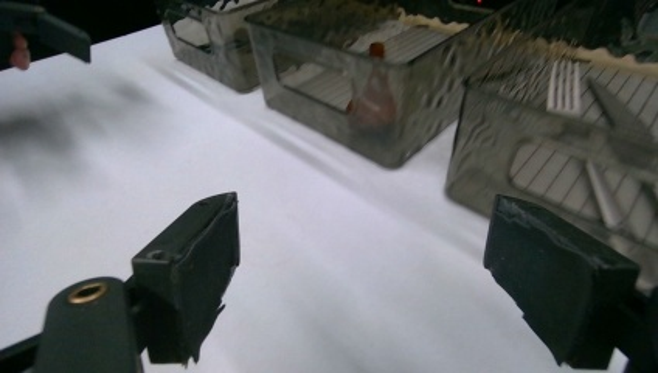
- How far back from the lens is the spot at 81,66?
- 0.42 m
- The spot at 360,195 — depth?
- 0.22 m
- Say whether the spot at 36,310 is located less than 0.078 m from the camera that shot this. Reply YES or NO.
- NO
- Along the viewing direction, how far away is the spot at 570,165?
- 0.22 m
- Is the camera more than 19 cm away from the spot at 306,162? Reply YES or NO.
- YES
